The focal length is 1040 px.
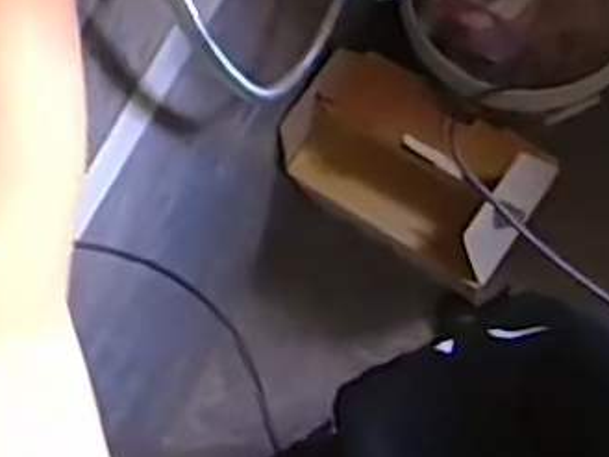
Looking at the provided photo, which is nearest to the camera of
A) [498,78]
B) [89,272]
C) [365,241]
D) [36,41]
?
[36,41]

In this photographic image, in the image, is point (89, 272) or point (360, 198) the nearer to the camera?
point (89, 272)

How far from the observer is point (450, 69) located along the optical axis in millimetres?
1280

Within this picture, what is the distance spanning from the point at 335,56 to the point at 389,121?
11.1 cm

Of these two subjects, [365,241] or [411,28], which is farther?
[365,241]

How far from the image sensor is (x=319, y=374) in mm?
1667

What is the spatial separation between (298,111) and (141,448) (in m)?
0.670

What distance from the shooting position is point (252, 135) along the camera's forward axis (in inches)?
46.88

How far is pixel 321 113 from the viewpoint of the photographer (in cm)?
137.6

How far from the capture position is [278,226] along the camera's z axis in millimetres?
1575

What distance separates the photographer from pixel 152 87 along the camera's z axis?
2.640 feet

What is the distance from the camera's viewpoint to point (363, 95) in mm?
1361

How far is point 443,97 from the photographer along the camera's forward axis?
4.355 feet

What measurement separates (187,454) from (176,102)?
92.0 cm

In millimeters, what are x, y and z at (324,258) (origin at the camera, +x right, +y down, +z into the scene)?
(31, 45, 1602)

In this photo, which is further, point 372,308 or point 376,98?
point 372,308

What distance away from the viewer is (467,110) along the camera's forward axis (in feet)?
4.576

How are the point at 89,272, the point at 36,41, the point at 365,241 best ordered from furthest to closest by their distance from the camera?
1. the point at 365,241
2. the point at 89,272
3. the point at 36,41

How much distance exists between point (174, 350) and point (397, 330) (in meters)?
0.392

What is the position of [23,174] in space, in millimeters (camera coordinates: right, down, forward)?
(-87, -17, 326)

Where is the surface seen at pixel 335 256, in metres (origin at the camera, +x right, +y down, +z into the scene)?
(0.048, 0.043, 1.599)

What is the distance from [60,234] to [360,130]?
1.022 metres

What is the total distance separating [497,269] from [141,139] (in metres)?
0.557
